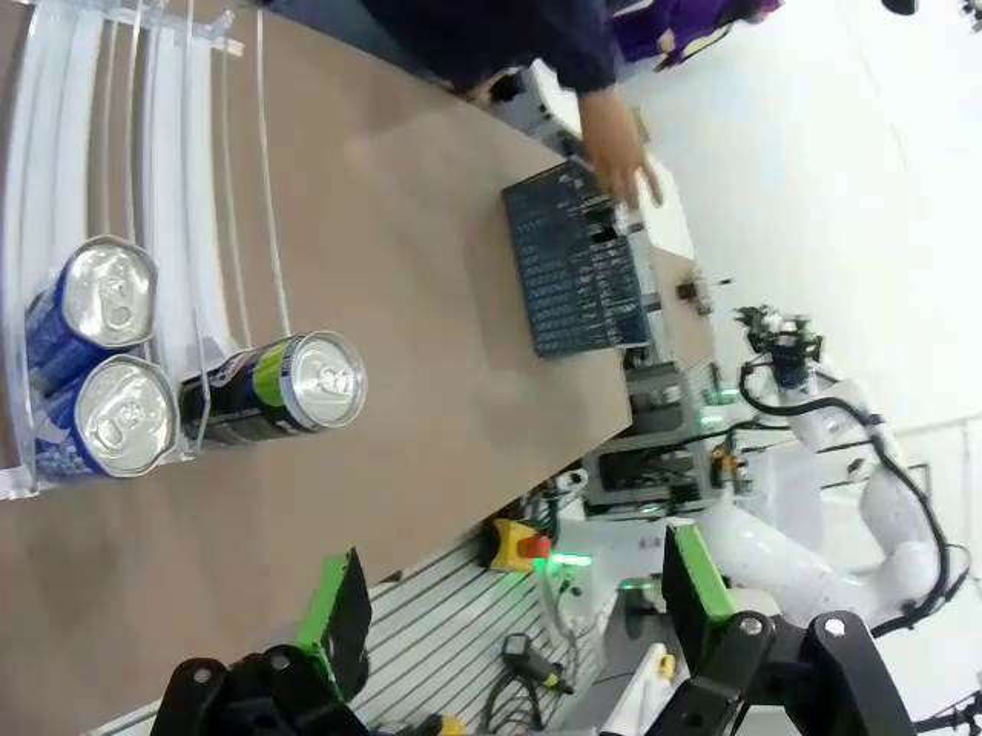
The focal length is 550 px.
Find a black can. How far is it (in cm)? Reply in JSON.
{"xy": [284, 382], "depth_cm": 27.4}
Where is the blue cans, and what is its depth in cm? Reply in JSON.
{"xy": [97, 354], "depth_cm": 19.5}
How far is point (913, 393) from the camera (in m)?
3.456
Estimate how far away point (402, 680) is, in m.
0.677
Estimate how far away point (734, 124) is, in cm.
397.7
